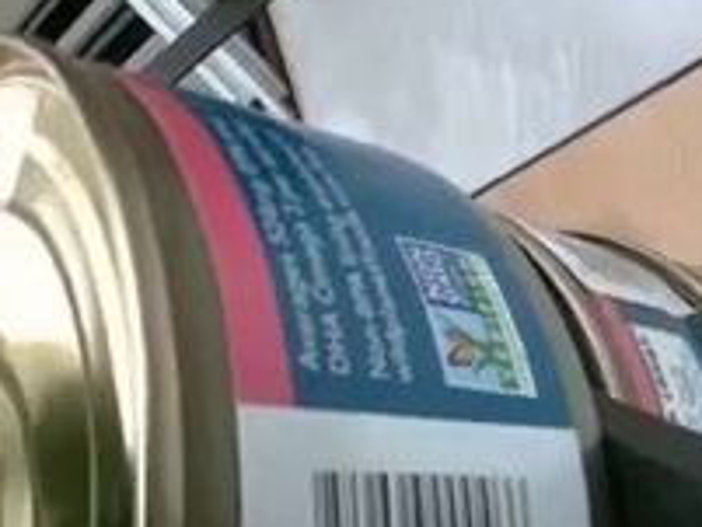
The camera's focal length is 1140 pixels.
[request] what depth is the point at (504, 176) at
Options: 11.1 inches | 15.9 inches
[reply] 15.9 inches
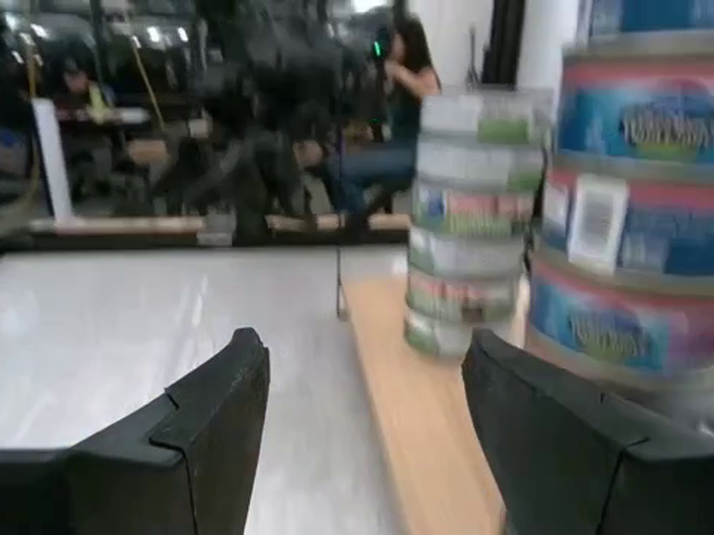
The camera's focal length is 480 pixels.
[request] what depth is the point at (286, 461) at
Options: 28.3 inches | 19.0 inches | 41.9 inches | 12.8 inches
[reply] 12.8 inches
